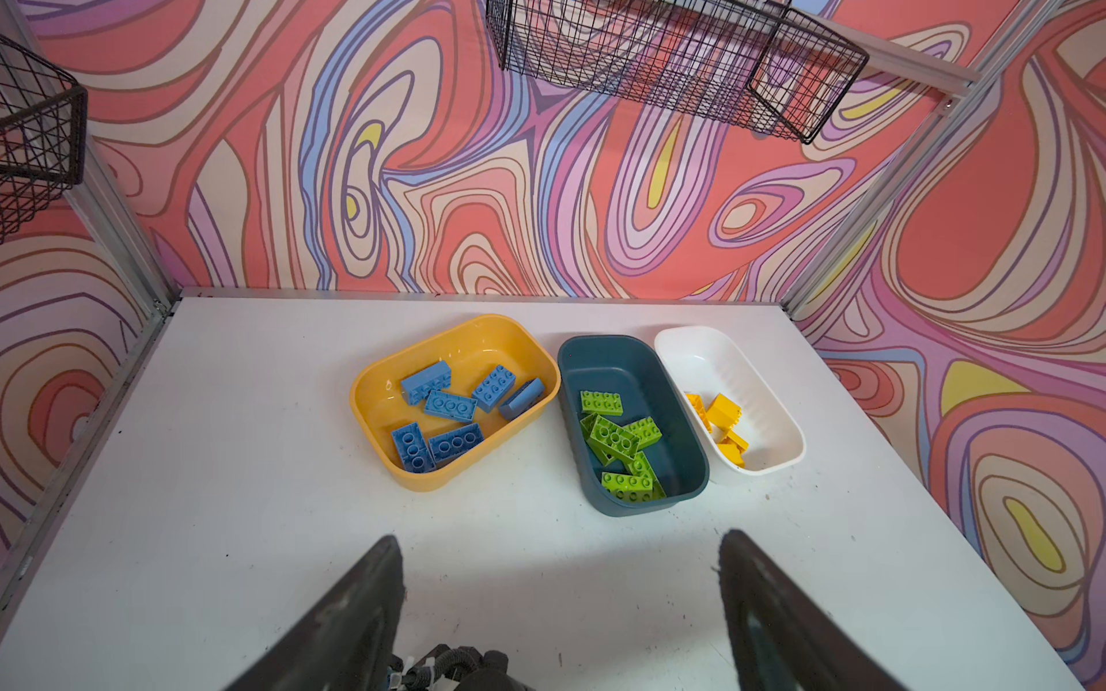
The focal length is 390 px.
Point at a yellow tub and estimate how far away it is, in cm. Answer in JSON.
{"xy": [489, 341], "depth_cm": 59.6}
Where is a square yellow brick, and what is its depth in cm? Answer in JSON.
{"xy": [723, 413], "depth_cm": 59.7}
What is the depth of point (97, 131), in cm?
43.9
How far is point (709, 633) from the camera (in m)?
0.425
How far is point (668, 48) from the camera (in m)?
0.512
